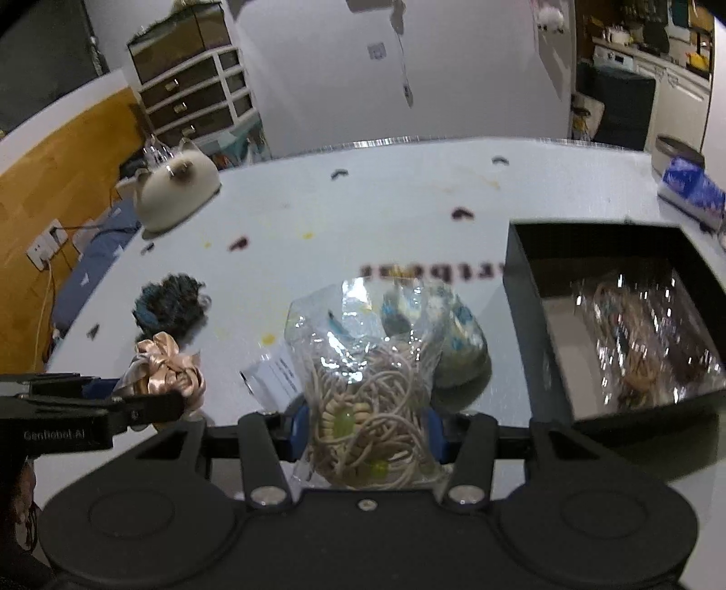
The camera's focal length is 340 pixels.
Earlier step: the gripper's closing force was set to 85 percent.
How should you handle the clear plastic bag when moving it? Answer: Grip it firmly but gently
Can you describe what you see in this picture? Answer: My black gripper is holding a clear plastic bag of pale cord over a white table, with a dark open box on the right, a few scrunched fabric items, a white cat-eared object and another gripper on the left.
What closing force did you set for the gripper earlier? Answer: I set the gripper's closing force to 85 percent.
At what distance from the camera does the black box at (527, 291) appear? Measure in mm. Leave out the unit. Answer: 231
